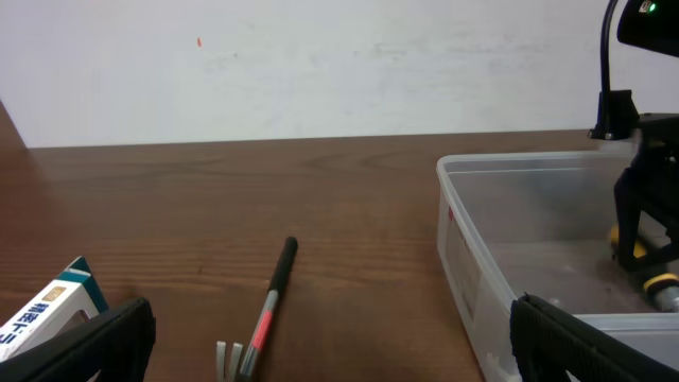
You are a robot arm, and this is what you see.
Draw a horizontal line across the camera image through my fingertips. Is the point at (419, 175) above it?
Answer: Yes.
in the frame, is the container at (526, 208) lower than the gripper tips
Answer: No.
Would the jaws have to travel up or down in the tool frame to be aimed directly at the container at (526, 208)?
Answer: You'd move down.
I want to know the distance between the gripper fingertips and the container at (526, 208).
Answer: 30.9 centimeters, roughly.
